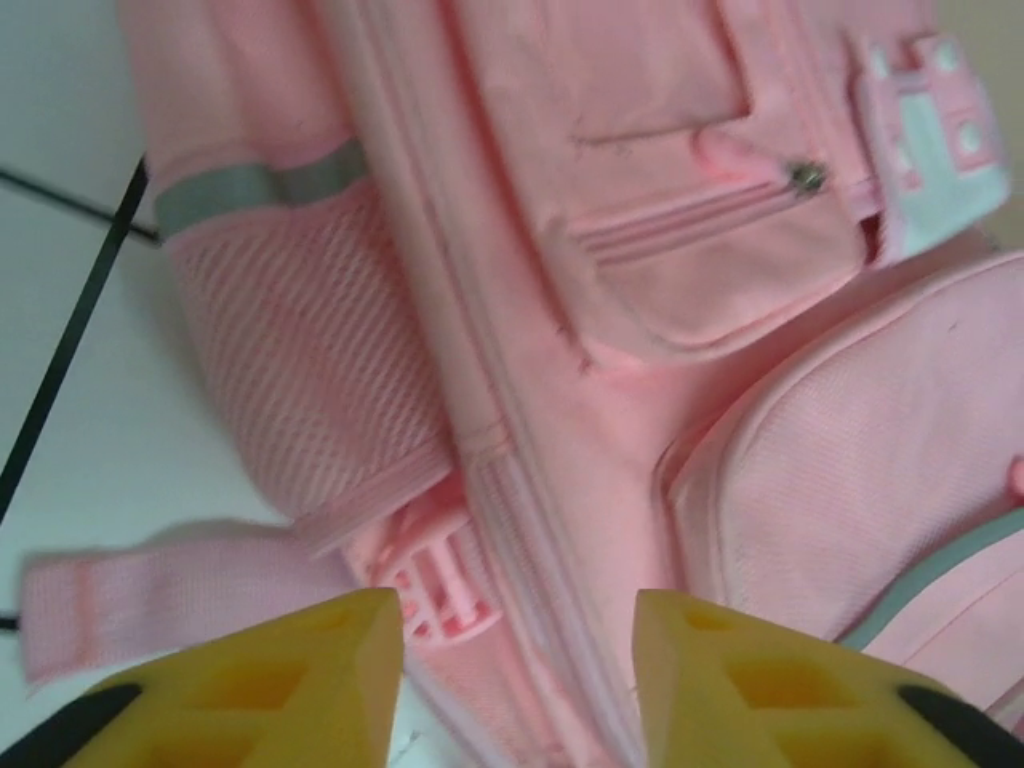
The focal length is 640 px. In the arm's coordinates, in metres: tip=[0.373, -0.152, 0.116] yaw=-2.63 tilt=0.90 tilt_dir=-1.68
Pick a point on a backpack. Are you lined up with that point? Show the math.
Backpack: pixel (677, 335)
Where the gripper would land if lowered straight down: (293, 578)
Error right in the picture ≈ 0.061 m
Error up in the picture ≈ 0.060 m
Picture right, in the arm's axes = (cos(yaw), sin(yaw)) = (cos(-2.63), sin(-2.63)) = (-0.872, -0.490)
Picture up, in the arm's axes = (-sin(yaw), cos(yaw)) = (0.490, -0.872)
Move = error right × picture right + error up × picture up = 0.061 × (-0.872, -0.490) + 0.060 × (0.490, -0.872) = (-0.024, -0.082) m
Target = tip + move = (0.373, -0.152) + (-0.024, -0.082) = (0.349, -0.234) m
Distance to move = √((-0.024)² + (-0.082)²) = 0.085 m
Lined up (within 0.02 m)? 0.085 ≥ 0.02, so no
